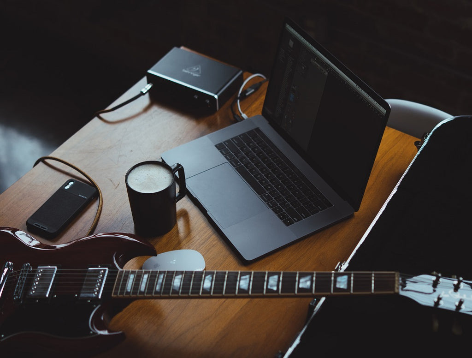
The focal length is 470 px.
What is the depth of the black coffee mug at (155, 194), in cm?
95.6
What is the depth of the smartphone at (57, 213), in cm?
103.7
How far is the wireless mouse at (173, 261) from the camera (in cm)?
94.0
